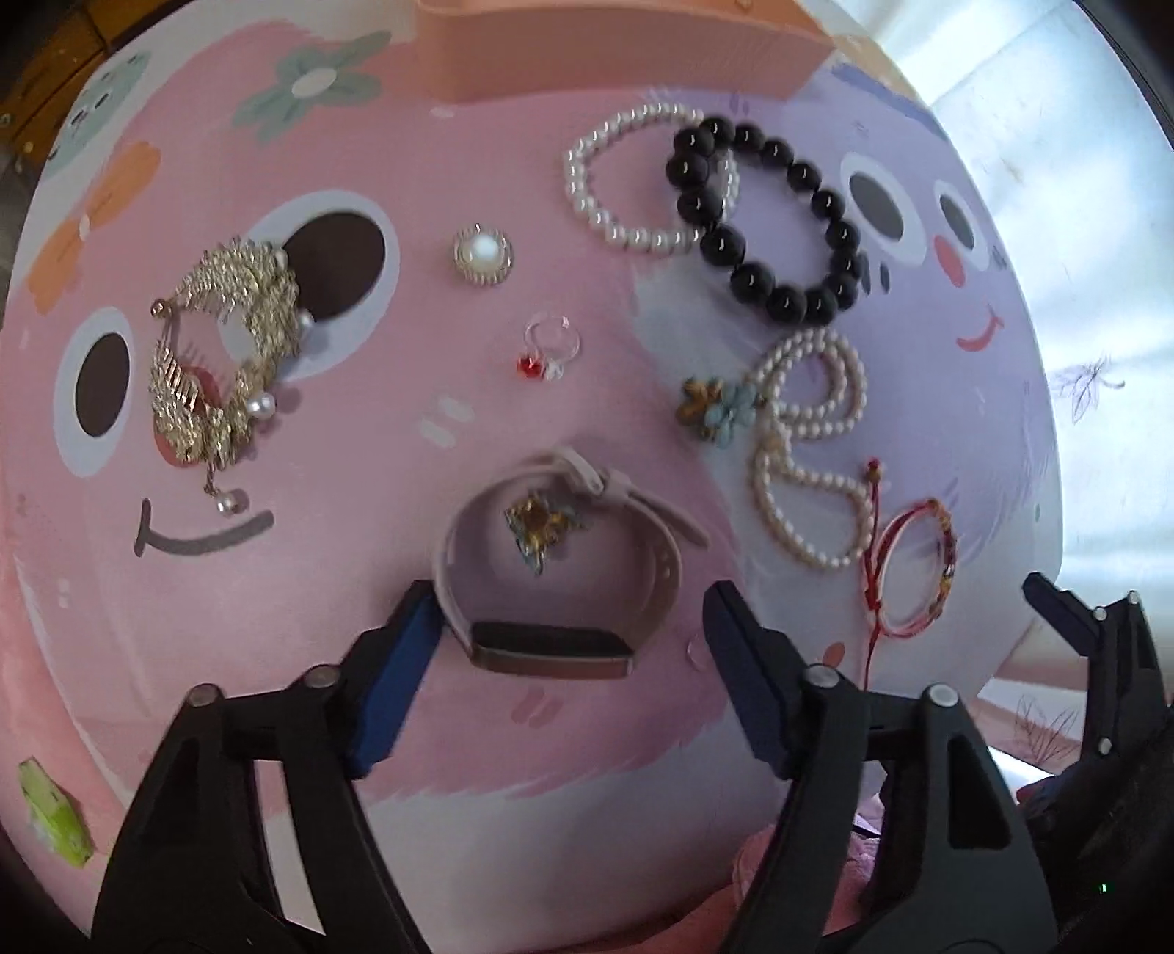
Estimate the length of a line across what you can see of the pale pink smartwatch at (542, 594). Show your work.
Actual span ≈ 6.4 cm
Opposite edges: (495, 671), (619, 472)
Span in the image = √((619 − 495)² + (671 − 472)²) = 234 px
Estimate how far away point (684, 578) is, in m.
0.14
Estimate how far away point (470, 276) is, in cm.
12.7
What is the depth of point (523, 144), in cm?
13.3
